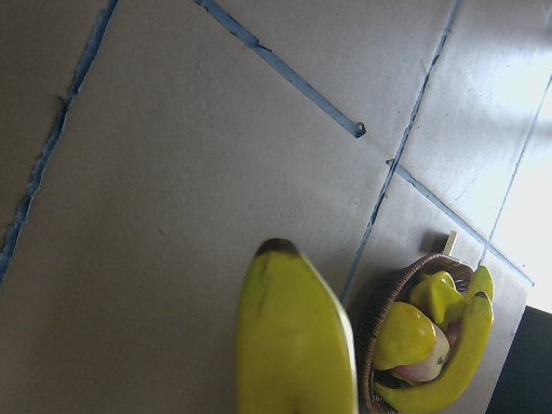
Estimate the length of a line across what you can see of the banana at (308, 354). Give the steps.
Physical size ≈ 3.1 cm
Edges: (236, 357), (352, 353)
Size in pixels = √((352 - 236)² + (357 - 353)²) = 116 px
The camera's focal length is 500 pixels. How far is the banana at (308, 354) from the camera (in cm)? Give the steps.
Distance from the camera = focal length × physical size / size in pixels = 500 × 3.1 / 116 = 13.4 cm
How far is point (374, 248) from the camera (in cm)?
60.8
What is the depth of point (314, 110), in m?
0.469
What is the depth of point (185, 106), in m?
0.367
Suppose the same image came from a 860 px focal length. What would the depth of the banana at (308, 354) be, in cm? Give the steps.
Distance from the camera = focal length × physical size / size in pixels = 860 × 3.1 / 116 = 23.0 cm
